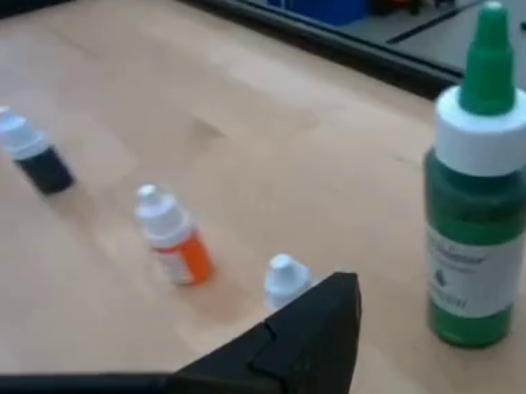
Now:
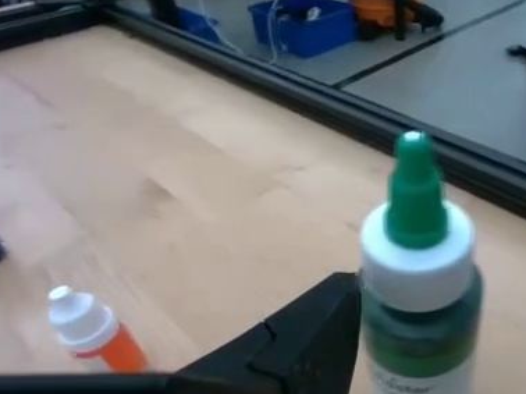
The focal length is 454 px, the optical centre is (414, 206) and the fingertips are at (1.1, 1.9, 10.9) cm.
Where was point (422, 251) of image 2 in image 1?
[490, 117]
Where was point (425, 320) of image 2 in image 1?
[485, 188]
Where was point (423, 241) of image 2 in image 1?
[492, 110]
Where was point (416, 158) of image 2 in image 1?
[491, 26]
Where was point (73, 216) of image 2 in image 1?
[130, 151]
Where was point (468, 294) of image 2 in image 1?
out of view
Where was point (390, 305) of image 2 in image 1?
[454, 169]
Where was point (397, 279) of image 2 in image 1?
[465, 141]
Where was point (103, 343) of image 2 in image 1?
[180, 241]
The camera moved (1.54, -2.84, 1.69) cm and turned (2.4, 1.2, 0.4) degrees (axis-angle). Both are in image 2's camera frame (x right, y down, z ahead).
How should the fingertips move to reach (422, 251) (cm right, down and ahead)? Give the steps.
Match in image 1: (490, 117)
Lens distortion: small
With the camera's turn undone = (490, 117) rotated by (-2.4, -1.2, -0.4) degrees = (479, 136)
Disparity in y = 136 - 251 = -115 px
Pixels from centre = 136 - 206 = -70 px
Depth = (focal length * move down - pixels from centre * move ahead) / disparity = (454 * (-2.84) - (-70) * 1.69) / (-115) = (-1289.36 - (-118.3)) / (-115) = -1171.06 / (-115) = 10.2 cm
Right of the camera = (x - centre x) * depth / focal length = (422 - 414) * 10.2 / 454 = 0.2 cm
Down from the camera = (y - centre y) * depth / focal length = (251 - 206) * 10.2 / 454 = 1.0 cm
From the fingertips = (right, down, depth) - fingertips = (0.2, 1.0, 10.2) - (1.1, 1.9, 10.9) = (-0.9, -0.9, -0.7) cm
Would the fingertips close on that exact spot? maybe
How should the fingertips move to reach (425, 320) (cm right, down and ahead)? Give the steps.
Match in image 1: (485, 188)
Lens distortion: small
With the camera's turn undone = (485, 188) rotated by (-2.4, -1.2, -0.4) degrees = (475, 207)
Disparity in y = 207 - 320 = -113 px
Pixels from centre = 207 - 206 = 1 px
Depth = (focal length * move down - pixels from centre * move ahead) / disparity = (454 * (-2.84) - 1 * 1.69) / (-113) = (-1289.36 - 1.69) / (-113) = -1291.05 / (-113) = 11.4 cm
Right of the camera = (x - centre x) * depth / focal length = (425 - 414) * 11.4 / 454 = 0.3 cm
Down from the camera = (y - centre y) * depth / focal length = (320 - 206) * 11.4 / 454 = 2.9 cm
From the fingertips = (right, down, depth) - fingertips = (0.3, 2.9, 11.4) - (1.1, 1.9, 10.9) = (-0.8, 1.0, 0.5) cm
Would the fingertips close on that exact spot? maybe
